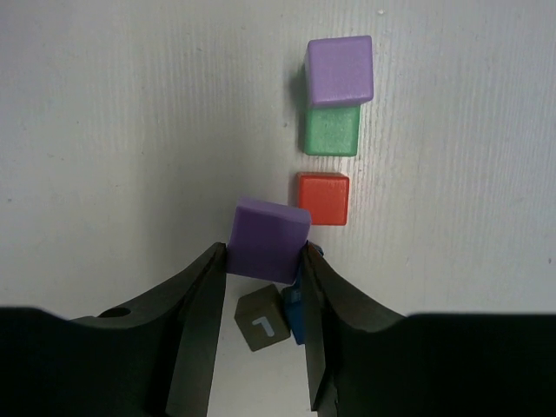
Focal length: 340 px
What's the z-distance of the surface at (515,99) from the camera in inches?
It's about 8.6 inches away.

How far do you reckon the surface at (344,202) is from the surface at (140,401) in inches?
Looks like 6.4 inches.

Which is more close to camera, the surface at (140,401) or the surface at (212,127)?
The surface at (140,401), it seems.

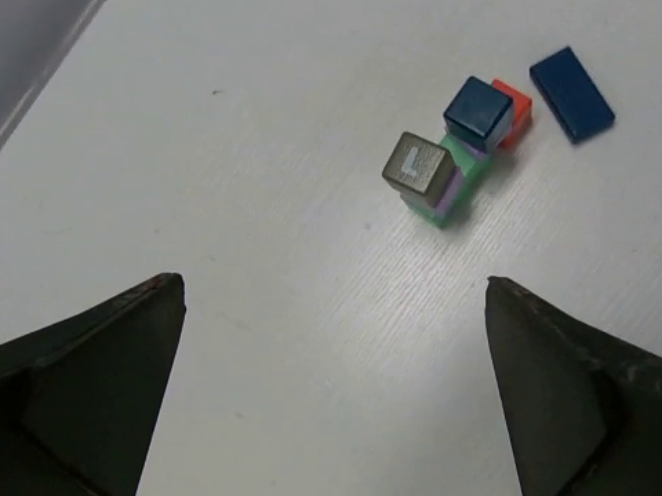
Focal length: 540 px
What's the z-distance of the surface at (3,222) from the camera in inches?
It's about 20.0 inches away.

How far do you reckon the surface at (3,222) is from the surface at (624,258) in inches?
Looks like 20.4 inches.

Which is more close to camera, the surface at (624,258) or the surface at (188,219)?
The surface at (624,258), it seems.

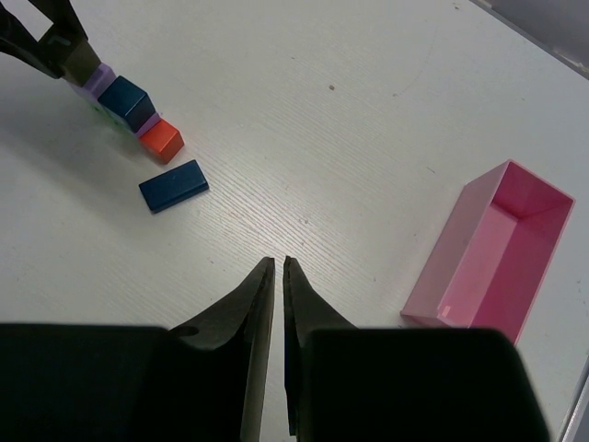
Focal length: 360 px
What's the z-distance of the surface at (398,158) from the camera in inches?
It's about 15.6 inches away.

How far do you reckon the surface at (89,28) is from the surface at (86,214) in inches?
Looks like 8.2 inches.

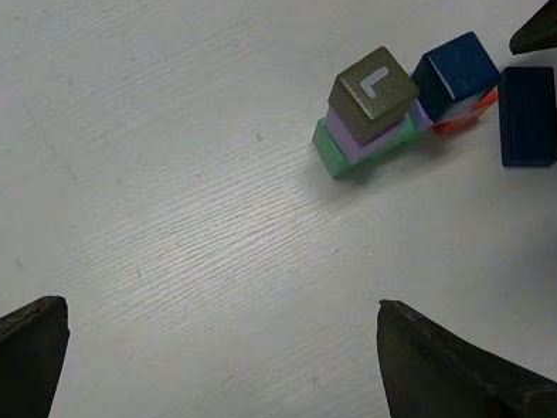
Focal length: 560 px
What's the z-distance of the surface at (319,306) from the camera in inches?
It's about 13.0 inches away.

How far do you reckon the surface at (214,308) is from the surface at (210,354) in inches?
Looks like 1.1 inches.

